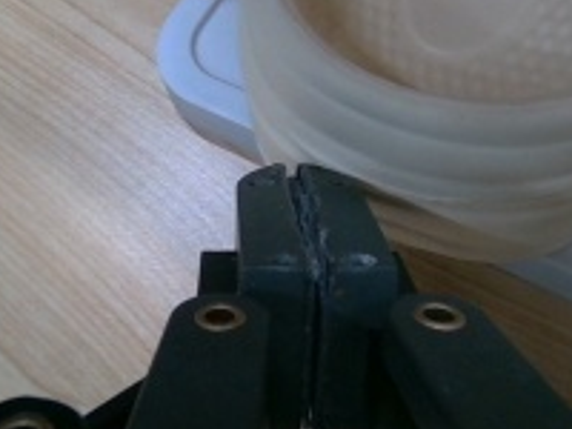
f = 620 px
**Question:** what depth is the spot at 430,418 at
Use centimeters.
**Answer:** approx. 6.3 centimeters

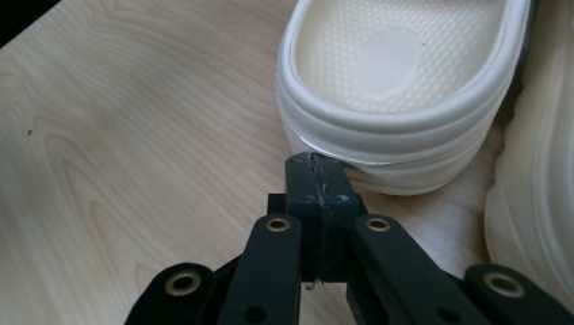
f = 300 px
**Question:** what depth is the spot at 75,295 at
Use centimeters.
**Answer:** approx. 16.0 centimeters

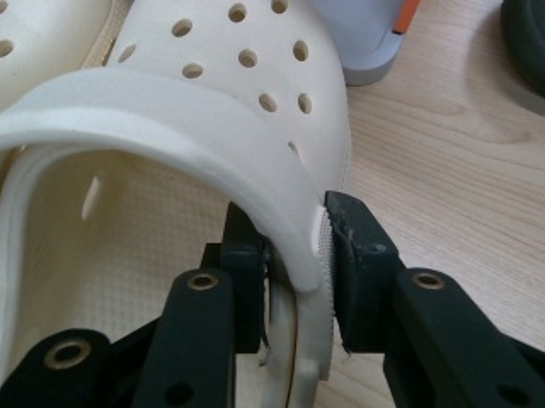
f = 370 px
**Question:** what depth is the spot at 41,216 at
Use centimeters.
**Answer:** approx. 10.1 centimeters

